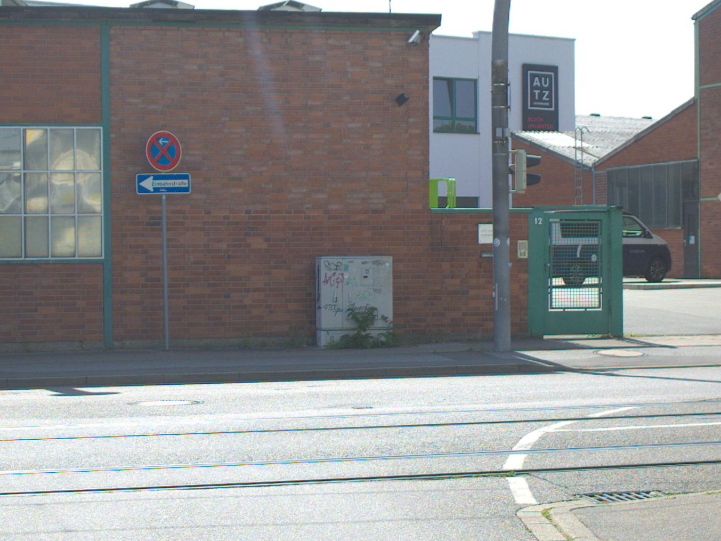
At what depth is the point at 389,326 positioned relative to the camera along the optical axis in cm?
2776

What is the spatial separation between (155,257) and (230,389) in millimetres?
8347

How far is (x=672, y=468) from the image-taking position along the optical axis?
1189 centimetres

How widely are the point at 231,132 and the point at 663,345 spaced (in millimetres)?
7204

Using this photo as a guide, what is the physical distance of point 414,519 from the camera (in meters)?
9.66

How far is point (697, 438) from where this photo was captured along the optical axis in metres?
13.6

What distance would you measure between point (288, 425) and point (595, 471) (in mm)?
3510

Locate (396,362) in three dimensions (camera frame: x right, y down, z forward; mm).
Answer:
(476, 1222, 24369)

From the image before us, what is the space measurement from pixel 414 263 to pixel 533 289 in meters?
1.95

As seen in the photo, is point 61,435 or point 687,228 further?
point 687,228

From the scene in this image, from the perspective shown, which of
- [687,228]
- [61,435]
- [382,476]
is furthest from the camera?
[687,228]

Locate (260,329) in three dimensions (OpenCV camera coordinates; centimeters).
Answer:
(-152, 89, 2764)

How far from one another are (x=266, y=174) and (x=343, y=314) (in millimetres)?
2416

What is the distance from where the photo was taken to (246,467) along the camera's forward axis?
38.9 ft

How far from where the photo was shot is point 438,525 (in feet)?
31.0

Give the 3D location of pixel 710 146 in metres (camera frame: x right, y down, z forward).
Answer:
(9.67, -3.41, 50.79)

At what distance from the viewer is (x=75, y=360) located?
24216 millimetres

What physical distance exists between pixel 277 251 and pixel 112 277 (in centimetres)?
254

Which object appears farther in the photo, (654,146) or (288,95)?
(654,146)

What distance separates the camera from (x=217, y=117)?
90.1 ft

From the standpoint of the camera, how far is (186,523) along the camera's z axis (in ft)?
30.8

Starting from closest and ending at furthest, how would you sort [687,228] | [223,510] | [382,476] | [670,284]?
[223,510]
[382,476]
[670,284]
[687,228]

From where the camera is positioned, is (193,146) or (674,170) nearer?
(193,146)
